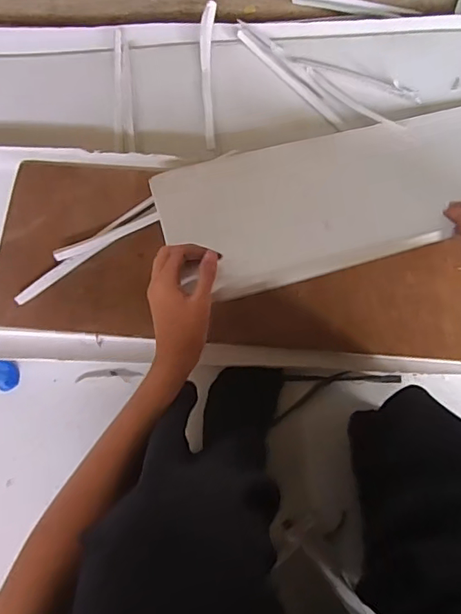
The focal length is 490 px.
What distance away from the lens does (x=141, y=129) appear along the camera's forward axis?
2.361ft

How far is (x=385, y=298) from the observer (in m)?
0.595

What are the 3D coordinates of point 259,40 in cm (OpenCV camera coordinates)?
(4.7, -43.3, 74.3)

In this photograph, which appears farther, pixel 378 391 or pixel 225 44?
pixel 225 44

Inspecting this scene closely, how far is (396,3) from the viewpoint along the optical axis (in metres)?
0.830

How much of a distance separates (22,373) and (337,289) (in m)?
0.419

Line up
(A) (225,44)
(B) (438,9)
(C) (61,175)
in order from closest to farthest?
(C) (61,175) < (A) (225,44) < (B) (438,9)

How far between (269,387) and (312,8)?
0.688m

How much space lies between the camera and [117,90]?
0.738m

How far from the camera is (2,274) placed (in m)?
0.633

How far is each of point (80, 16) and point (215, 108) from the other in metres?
0.380

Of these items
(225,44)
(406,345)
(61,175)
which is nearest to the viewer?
(406,345)

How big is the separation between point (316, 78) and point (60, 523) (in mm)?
666

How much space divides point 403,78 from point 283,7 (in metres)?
0.295

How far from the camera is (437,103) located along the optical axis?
2.304ft

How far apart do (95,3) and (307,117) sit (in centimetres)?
50.2

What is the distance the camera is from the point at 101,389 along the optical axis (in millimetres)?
649

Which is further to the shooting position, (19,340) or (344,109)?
(344,109)

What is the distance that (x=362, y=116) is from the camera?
0.688m

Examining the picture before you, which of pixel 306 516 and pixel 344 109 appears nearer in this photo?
pixel 306 516

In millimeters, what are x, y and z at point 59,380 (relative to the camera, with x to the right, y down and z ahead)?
(-219, 91, 655)

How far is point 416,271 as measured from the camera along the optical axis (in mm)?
594

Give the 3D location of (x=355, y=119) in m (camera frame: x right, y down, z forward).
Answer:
(0.185, -0.278, 0.693)
